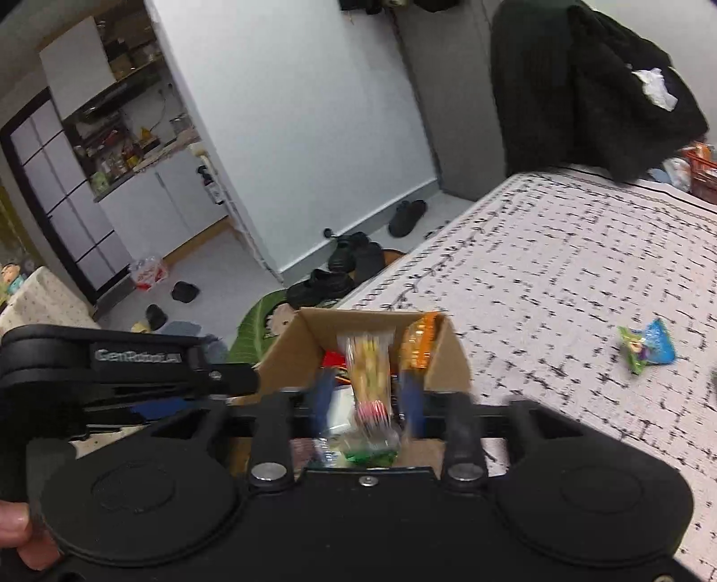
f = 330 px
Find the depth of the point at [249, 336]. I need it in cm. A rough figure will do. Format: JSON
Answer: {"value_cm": 121}
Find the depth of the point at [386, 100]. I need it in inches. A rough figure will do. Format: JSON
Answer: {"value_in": 51}
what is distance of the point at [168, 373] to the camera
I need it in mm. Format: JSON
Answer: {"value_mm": 102}
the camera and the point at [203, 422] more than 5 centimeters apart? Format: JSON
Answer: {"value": true}
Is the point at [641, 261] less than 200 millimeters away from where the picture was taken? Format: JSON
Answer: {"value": false}
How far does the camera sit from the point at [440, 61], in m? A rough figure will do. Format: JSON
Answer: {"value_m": 1.10}
